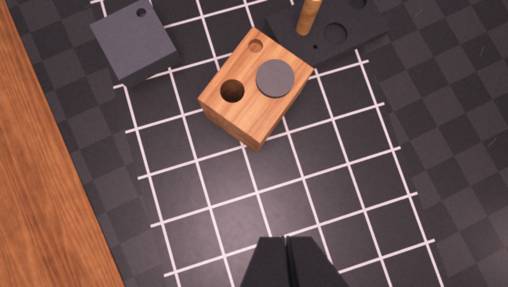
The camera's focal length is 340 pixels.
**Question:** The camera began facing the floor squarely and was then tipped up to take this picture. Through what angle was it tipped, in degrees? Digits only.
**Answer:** 8

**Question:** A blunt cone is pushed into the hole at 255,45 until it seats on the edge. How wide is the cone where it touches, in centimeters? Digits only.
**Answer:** 1.3

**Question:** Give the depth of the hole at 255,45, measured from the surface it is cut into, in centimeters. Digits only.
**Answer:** 0.9

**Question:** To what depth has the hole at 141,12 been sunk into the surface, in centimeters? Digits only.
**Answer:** 1.1

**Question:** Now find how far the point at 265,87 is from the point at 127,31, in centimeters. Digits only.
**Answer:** 16.2

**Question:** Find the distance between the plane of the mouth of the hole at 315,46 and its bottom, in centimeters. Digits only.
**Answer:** 0.8

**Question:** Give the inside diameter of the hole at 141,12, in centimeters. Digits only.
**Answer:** 1.0

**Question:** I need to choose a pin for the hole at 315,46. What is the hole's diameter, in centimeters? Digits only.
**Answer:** 0.5

